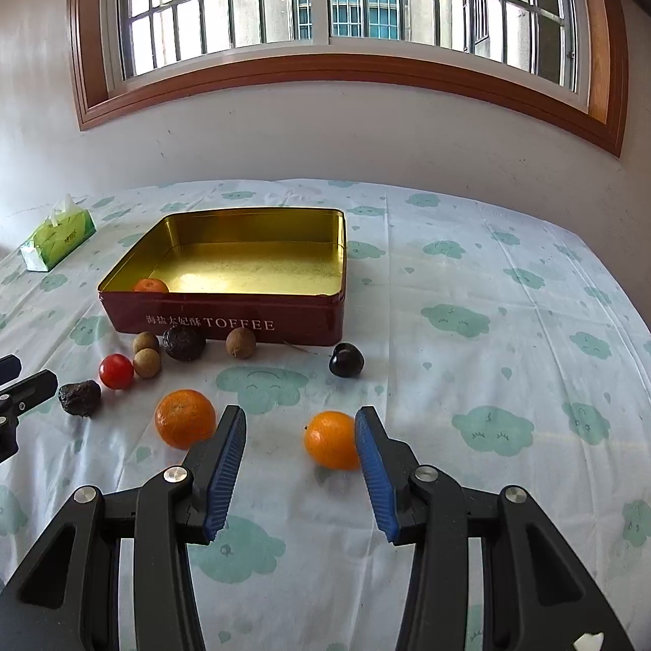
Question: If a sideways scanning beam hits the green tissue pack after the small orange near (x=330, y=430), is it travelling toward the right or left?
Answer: left

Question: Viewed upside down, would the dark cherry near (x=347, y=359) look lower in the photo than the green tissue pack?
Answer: no

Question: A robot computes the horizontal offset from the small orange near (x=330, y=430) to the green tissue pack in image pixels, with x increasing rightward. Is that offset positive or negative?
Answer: negative

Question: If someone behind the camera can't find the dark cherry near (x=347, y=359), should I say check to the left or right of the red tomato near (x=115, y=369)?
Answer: right

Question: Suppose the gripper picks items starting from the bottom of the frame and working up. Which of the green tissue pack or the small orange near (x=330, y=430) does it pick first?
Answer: the small orange

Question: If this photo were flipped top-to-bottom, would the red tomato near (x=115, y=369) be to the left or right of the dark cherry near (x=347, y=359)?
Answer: left

